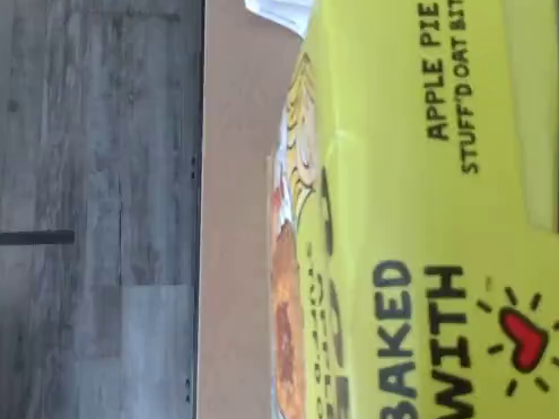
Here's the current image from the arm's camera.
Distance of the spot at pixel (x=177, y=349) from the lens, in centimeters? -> ~95.6 cm.
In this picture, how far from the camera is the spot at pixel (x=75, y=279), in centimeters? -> ~95.7 cm.
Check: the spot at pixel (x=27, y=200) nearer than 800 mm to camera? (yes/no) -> No.
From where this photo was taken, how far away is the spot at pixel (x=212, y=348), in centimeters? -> ~26.4 cm.
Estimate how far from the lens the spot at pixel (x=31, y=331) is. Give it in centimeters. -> ~93.5 cm.
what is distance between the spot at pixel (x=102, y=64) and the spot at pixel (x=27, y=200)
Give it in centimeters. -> ~23.2 cm.
